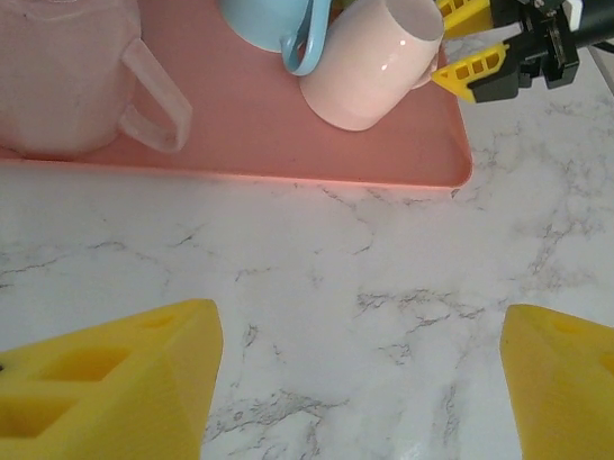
- To measure how far the pink mug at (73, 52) is from the gripper, holding the tape's zero end at the pink mug, which way would the tape run as seen from the camera, left or right?
- Right
- Is the gripper's left side, from the camera's view, the side facing the pink mug?
- Yes
